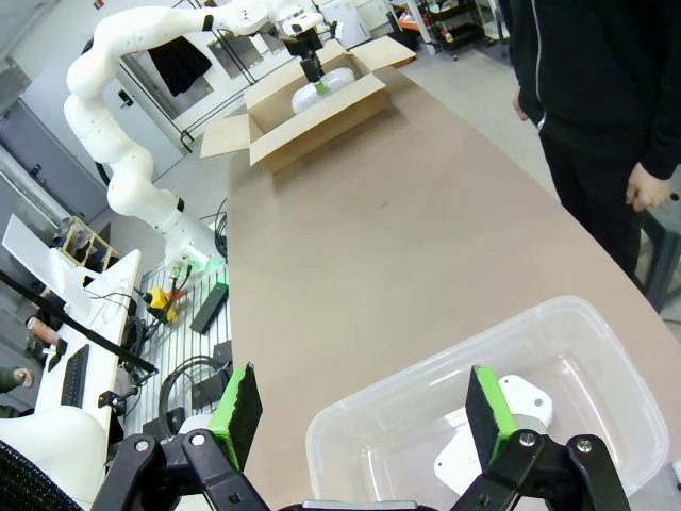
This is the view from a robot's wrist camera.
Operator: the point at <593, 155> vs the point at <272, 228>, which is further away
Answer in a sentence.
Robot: Comparing the point at <593, 155> with the point at <272, 228>, the object at greater depth is the point at <272, 228>.
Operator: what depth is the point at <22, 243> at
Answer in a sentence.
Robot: The distance from the camera to the point at <22, 243> comes out to 100.9 centimetres.
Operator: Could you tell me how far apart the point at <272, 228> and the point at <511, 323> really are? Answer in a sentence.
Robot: From the point at <272, 228> to the point at <511, 323> it is 58.1 centimetres.
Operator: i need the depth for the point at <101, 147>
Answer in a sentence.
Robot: The estimated depth of the point at <101, 147> from the camera is 82.6 centimetres.
